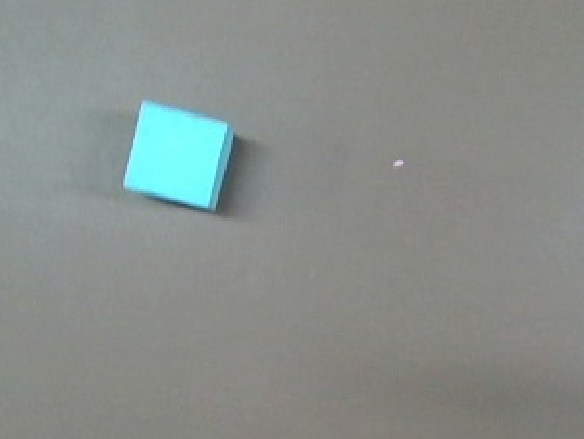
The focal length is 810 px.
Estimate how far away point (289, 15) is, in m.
0.603
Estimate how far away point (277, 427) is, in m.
0.633
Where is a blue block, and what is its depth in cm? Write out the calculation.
Pixel: (181, 148)
Edges: (133, 144), (226, 168)
Span in the image = sqrt((226 - 133)**2 + (168 - 144)**2) = 96 px
Real span ~ 6.3 cm
Distance from the camera = focal length * real span / span in the image = 810 * 6.3 / 96 = 53.2 cm
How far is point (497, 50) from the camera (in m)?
0.621
